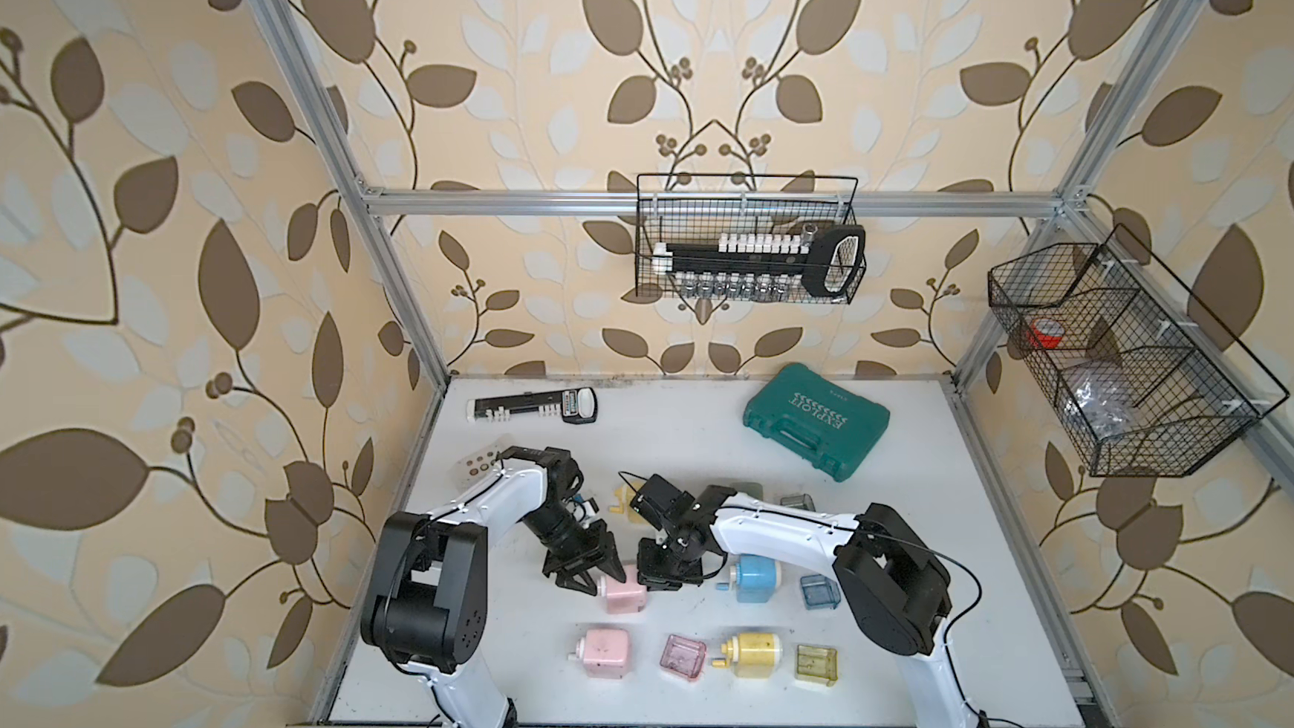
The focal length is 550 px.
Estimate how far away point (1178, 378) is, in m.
0.701
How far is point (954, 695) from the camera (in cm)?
60.1
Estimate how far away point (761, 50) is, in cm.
77.4
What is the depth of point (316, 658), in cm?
84.9
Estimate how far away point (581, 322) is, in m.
1.151
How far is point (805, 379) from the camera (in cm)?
118.1
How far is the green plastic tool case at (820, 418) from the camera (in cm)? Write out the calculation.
Edge pixels: (767, 385), (872, 450)
Physical span ≈ 25.0 cm
Span in pixels = √((872 - 767)² + (450 - 385)²) = 123 px
Distance = focal length · physical span / span in pixels = 550 · 25.0 / 123 = 111.8 cm
